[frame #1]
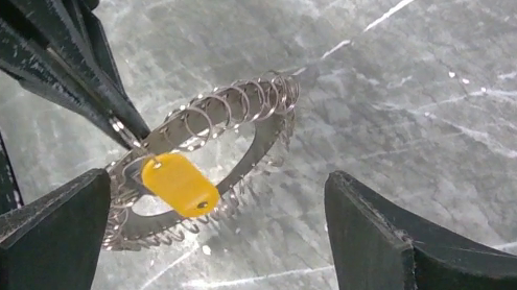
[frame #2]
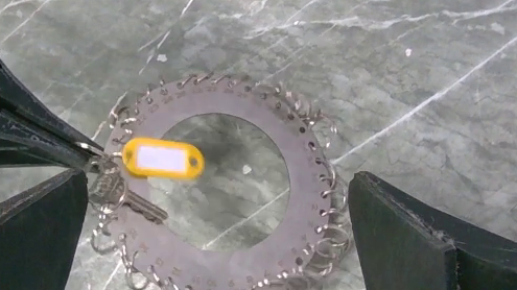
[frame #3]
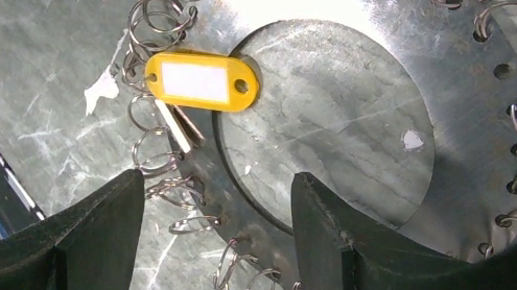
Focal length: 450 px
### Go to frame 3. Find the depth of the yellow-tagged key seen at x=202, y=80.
7.0 in.

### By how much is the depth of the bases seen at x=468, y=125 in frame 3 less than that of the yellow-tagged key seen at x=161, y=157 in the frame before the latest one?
5.0 in.

